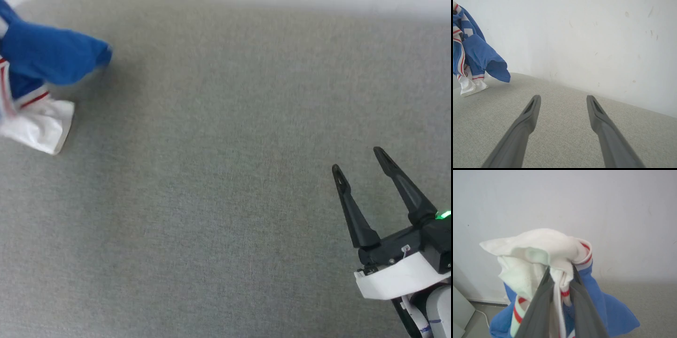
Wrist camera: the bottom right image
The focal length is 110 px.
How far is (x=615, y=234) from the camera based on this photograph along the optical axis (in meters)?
0.404

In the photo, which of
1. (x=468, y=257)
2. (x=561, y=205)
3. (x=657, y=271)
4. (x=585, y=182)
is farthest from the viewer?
(x=468, y=257)

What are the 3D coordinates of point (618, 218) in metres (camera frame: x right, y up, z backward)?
(0.172, 0.114, -0.370)

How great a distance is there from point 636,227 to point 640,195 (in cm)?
9.8

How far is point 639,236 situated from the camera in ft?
1.285

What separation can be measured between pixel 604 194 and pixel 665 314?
0.374 meters

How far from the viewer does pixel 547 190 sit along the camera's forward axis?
362 millimetres

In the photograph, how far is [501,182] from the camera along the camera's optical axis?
0.374m

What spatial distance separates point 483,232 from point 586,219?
1.499ft

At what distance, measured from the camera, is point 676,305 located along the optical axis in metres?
0.319

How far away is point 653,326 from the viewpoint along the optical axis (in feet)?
0.912

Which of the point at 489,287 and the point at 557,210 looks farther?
the point at 489,287

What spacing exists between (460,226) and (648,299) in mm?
807

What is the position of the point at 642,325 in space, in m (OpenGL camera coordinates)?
(0.193, -0.178, -0.283)

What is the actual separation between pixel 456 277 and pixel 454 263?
4.51 inches

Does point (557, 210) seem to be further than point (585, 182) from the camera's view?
Yes

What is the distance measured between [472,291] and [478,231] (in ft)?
1.589

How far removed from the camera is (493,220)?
1.541ft

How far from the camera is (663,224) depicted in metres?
0.352

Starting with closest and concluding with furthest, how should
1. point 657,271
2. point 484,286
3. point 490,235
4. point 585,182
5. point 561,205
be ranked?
point 585,182
point 561,205
point 657,271
point 490,235
point 484,286

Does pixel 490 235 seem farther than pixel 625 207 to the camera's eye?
Yes

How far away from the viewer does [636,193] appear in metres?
0.320

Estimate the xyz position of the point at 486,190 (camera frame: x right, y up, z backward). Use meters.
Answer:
(-0.281, 0.227, -0.400)
